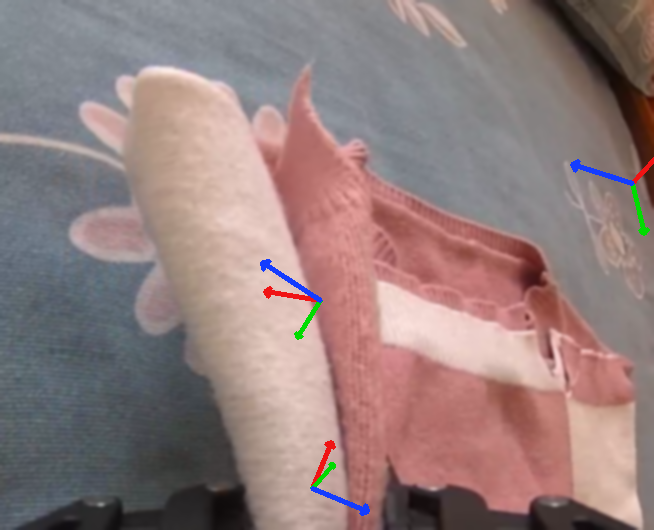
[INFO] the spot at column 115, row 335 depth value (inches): 6.6
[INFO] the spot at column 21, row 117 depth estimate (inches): 6.6
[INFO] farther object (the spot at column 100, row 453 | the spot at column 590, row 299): spot at column 590, row 299
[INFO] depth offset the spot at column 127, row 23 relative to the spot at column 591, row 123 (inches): -21.3
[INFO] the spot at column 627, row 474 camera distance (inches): 15.2
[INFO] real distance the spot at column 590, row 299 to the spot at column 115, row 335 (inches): 17.8
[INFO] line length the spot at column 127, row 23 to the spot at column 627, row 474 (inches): 18.0
